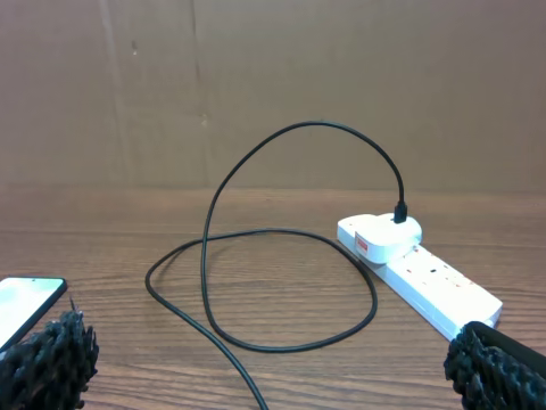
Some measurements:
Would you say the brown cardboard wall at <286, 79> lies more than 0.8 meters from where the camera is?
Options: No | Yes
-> No
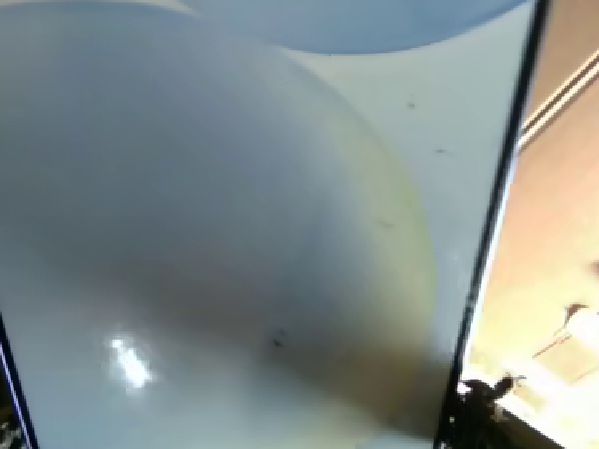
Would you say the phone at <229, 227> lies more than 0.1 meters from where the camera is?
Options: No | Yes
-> No
